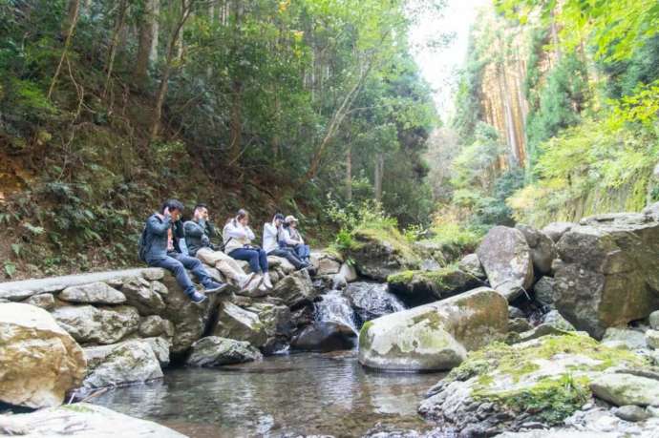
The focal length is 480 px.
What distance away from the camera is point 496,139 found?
105 ft

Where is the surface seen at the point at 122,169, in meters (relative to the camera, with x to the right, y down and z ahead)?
(-4.83, -1.16, 11.14)

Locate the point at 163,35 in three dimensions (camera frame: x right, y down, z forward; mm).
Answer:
(-5476, -6060, 15750)

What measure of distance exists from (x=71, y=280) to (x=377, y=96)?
15.9 meters

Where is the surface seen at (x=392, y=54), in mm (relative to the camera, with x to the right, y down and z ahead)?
(2207, -5795, 16812)

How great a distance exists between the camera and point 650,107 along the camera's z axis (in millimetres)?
6309

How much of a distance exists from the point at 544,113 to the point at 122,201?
1981 centimetres

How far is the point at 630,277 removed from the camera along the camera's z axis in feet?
23.2

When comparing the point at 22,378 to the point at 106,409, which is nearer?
the point at 106,409

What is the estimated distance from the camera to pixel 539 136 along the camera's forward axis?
23.1 meters

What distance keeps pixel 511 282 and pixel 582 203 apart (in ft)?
29.7

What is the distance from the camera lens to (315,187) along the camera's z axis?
1906cm

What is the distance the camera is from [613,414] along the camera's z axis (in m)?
3.26

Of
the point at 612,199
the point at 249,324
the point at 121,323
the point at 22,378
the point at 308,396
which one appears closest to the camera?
the point at 22,378

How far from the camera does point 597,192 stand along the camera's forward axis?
53.7 feet

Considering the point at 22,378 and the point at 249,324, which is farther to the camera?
the point at 249,324

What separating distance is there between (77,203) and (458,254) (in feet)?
42.0

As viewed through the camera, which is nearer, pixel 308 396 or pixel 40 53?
pixel 308 396

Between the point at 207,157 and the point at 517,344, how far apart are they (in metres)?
12.0

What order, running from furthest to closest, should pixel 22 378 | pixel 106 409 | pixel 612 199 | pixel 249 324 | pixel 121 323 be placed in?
pixel 612 199 → pixel 249 324 → pixel 121 323 → pixel 22 378 → pixel 106 409

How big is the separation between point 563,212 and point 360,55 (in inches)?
389

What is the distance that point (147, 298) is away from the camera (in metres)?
7.34

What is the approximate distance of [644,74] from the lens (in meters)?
14.9
